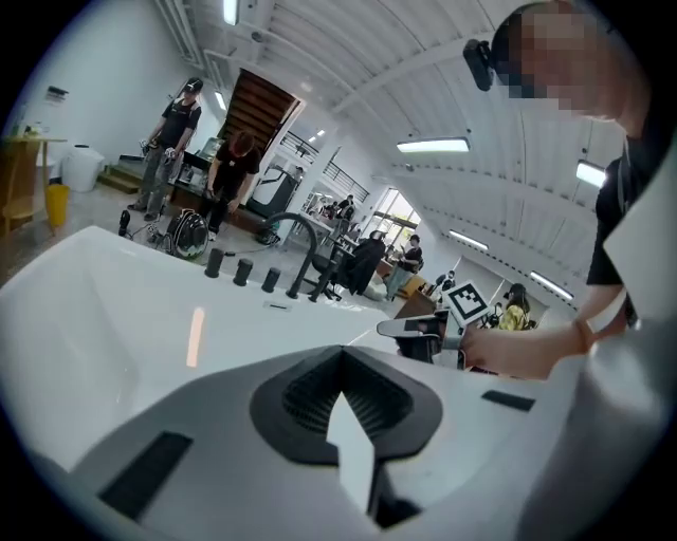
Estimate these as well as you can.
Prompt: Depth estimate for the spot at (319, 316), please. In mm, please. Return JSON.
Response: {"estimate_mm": 609}

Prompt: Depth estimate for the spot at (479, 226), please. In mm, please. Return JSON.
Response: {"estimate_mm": 2819}

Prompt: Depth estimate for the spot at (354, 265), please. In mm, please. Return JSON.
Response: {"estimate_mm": 1718}

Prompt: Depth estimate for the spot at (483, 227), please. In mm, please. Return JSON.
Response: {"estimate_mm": 2736}

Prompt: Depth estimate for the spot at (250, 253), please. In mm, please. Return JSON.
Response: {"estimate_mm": 1852}

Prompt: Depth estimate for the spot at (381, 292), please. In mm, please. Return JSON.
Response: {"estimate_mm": 2955}

